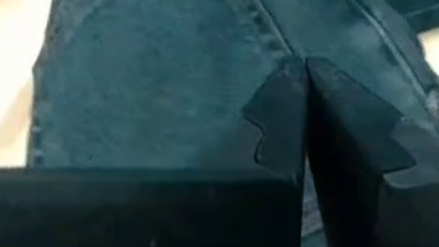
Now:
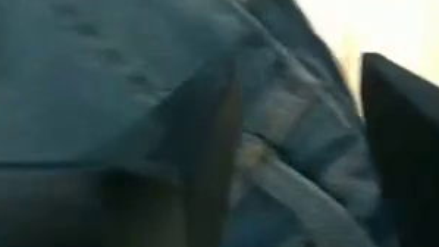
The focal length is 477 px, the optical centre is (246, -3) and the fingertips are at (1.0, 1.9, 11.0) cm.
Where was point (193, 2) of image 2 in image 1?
[406, 105]
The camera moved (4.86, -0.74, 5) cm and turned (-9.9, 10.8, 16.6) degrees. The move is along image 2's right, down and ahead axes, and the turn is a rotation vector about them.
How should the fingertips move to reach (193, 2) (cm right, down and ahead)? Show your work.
In image 1: (406, 105)
Lens distortion: small
With the camera's turn undone = (406, 105) rotated by (9.9, -10.8, -16.6) degrees = (321, -16)
Shift in x = 321 - 193 = 128 px
Pixels from centre = 321 - 246 = 75 px
Depth = (focal length * move right - pixels from centre * move ahead) / shift = (477 * 4.86 - 75 * 5) / 128 = (2318.22 - 375) / 128 = 1943.22 / 128 = 15.2 cm
Right of the camera = (x - centre x) * depth / focal length = (193 - 246) * 15.2 / 477 = -1.7 cm
Down from the camera = (y - centre y) * depth / focal length = (2 - (-3)) * 15.2 / 477 = 0.2 cm
Offset = (right, down, depth) - fingertips = (-1.7, 0.2, 15.2) - (1.0, 1.9, 11.0) = (-2.7, -1.7, 4.2) cm
Between the fingers? no
